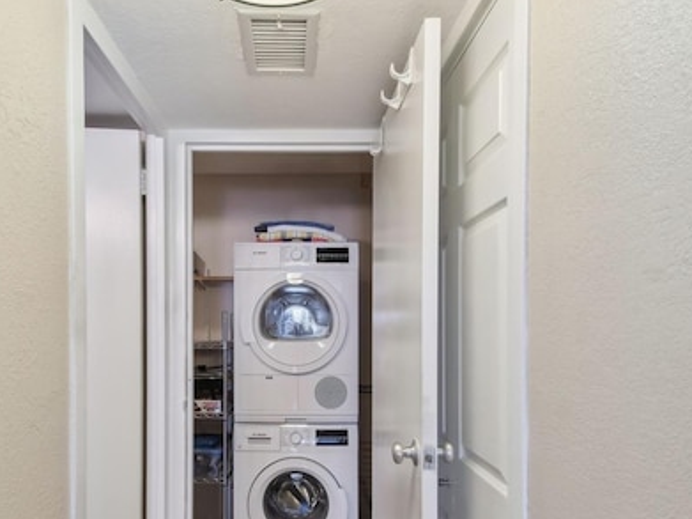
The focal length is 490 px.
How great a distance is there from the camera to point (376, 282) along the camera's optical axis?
1.93 metres

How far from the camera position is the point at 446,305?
4.79 ft

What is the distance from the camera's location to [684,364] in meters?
0.57

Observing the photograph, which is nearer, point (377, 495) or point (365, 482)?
point (377, 495)

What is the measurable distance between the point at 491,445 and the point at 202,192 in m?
2.57

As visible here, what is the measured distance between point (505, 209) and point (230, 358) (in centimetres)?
199

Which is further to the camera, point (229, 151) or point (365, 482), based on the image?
point (365, 482)

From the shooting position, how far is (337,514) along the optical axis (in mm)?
2383

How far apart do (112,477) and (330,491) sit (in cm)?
113

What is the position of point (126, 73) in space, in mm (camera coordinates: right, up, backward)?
(-691, 575, -1507)

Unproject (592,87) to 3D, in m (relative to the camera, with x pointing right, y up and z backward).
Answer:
(0.35, 0.24, -0.78)

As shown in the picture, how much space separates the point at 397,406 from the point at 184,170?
132 centimetres

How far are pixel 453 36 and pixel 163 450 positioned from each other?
1.73m

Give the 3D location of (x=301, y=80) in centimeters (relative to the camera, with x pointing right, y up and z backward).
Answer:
(-16, 59, -167)

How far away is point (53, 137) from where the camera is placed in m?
1.05

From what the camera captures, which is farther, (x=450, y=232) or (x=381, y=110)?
(x=381, y=110)

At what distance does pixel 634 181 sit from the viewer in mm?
676

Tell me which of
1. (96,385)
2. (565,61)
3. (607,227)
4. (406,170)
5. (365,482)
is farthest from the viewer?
(365,482)

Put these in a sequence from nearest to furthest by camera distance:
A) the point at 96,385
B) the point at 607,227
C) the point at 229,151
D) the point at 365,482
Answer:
the point at 607,227 → the point at 96,385 → the point at 229,151 → the point at 365,482

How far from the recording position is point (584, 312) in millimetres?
773

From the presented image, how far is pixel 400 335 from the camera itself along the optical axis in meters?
1.42

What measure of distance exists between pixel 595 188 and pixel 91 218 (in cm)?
167

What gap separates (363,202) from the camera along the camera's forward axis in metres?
3.28
